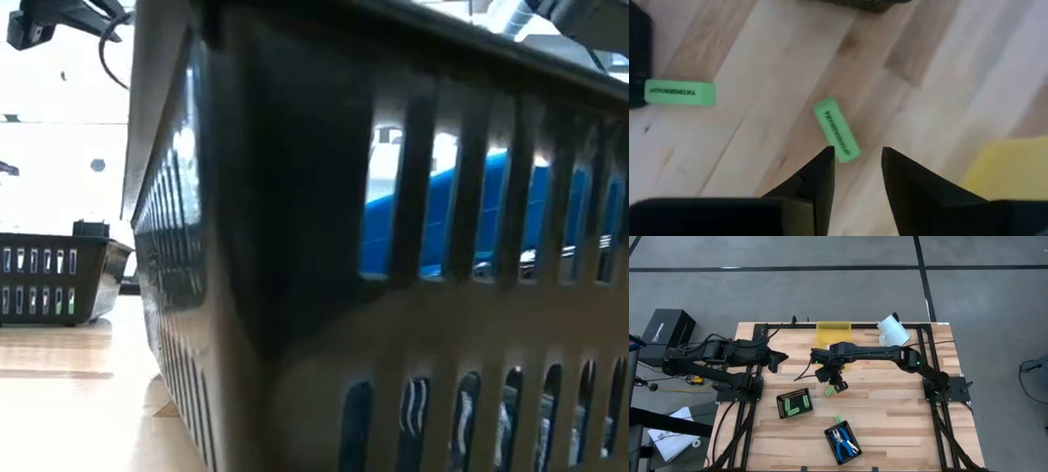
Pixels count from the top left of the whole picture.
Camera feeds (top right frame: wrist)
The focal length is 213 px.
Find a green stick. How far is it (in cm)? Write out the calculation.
Position in the image: (835, 129)
Opposite edges: (822, 100), (851, 160)
Size in pixels = sqrt((851 - 822)^2 + (160 - 100)^2) = 67 px
Actual size: about 5.7 cm
Distance = focal length * actual size / size in pixels = 213 * 5.7 / 67 = 18.1 cm
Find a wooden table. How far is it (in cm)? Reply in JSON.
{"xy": [937, 65], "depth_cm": 19.2}
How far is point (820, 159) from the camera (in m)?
0.089
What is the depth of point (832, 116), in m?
0.182
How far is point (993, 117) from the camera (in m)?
0.190
